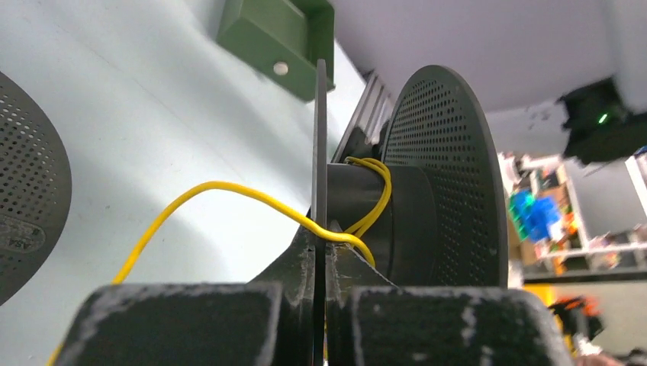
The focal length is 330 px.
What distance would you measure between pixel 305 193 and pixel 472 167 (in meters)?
0.394

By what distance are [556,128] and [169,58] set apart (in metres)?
0.505

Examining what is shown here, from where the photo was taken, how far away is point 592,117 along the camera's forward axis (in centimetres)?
41.6

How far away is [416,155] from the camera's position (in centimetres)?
19.2

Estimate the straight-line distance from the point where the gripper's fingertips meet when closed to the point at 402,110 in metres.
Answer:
0.110

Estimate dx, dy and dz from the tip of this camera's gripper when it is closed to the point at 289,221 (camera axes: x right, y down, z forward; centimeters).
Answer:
(-5.1, 3.6, 32.2)

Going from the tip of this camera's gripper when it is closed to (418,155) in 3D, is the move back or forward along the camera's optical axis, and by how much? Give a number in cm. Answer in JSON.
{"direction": "forward", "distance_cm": 4.1}

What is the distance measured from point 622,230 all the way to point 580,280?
663mm

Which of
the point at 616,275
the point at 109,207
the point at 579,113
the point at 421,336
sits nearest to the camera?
the point at 421,336

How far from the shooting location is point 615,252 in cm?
298.8

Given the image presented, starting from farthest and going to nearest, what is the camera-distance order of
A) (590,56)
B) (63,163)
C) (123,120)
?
(590,56) → (123,120) → (63,163)

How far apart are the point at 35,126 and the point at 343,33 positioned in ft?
2.147

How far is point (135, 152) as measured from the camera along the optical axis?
0.337m

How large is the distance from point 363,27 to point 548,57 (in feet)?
1.268

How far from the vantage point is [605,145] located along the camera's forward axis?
41.0 cm

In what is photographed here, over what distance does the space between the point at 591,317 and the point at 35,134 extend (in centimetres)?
405.8

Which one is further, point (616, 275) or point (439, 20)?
point (616, 275)

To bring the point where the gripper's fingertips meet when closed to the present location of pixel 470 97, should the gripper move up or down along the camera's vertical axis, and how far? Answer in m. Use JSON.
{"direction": "up", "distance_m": 0.054}

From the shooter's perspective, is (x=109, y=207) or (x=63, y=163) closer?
(x=63, y=163)

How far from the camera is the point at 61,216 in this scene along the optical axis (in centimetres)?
22.5

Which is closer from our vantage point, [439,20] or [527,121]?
[527,121]

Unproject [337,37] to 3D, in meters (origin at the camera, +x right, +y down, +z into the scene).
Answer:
(0.027, -0.340, 0.763)

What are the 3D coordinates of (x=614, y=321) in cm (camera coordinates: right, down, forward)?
(257.7, 123.3, 290.6)

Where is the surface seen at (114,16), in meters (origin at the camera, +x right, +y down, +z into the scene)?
(-0.232, -0.184, 0.357)

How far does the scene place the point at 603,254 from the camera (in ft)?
9.953

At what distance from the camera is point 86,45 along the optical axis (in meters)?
0.328

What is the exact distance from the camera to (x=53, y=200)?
22.4 centimetres
